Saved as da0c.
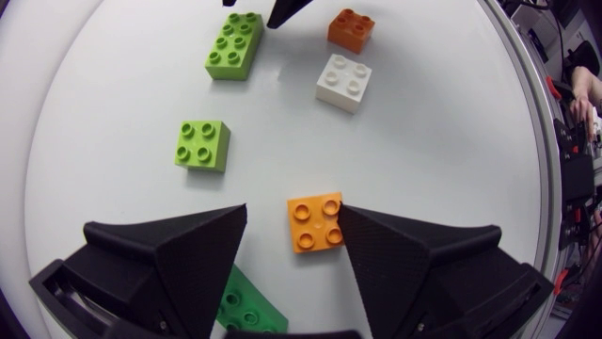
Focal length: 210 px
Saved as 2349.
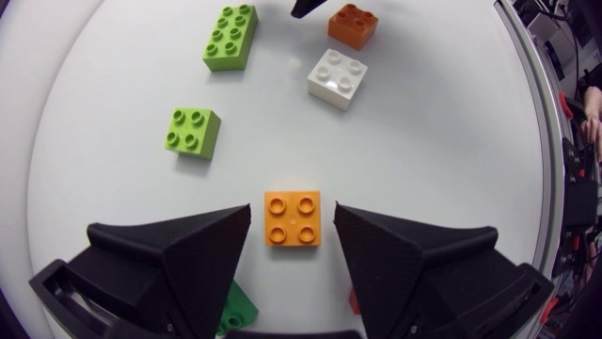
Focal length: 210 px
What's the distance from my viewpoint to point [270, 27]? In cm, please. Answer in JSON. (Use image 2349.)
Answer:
{"value_cm": 16.9}
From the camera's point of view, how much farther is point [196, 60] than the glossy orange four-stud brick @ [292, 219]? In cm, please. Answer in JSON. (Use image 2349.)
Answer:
{"value_cm": 5.4}
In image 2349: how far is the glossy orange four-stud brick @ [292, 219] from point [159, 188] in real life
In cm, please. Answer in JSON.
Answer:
{"value_cm": 11.0}
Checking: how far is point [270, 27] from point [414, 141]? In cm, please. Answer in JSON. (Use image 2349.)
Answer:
{"value_cm": 15.3}
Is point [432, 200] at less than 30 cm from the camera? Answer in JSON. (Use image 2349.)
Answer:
{"value": true}
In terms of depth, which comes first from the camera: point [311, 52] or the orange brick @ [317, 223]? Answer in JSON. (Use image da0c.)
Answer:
{"value": "orange brick @ [317, 223]"}
